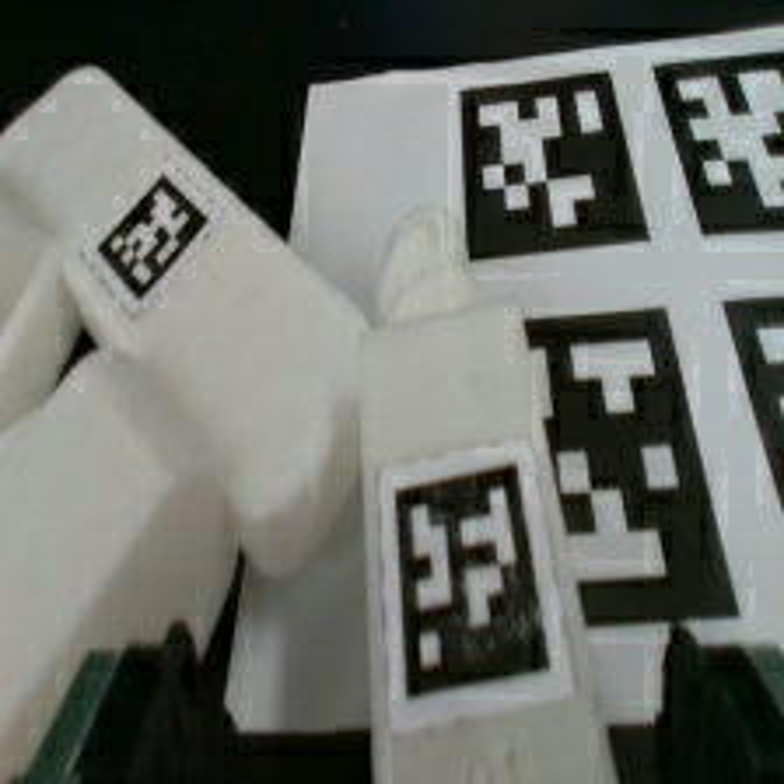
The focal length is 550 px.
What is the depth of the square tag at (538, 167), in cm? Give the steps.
Physical size ~ 4.7 cm
Endpoints: (467, 177), (626, 155)
Size in the image = sqrt((626 - 467)**2 + (177 - 155)**2) = 161 px
Distance = focal length * physical size / size in the image = 550 * 4.7 / 161 = 16.1 cm
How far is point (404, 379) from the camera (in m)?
0.097
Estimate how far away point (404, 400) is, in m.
0.096
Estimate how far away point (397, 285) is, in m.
0.120
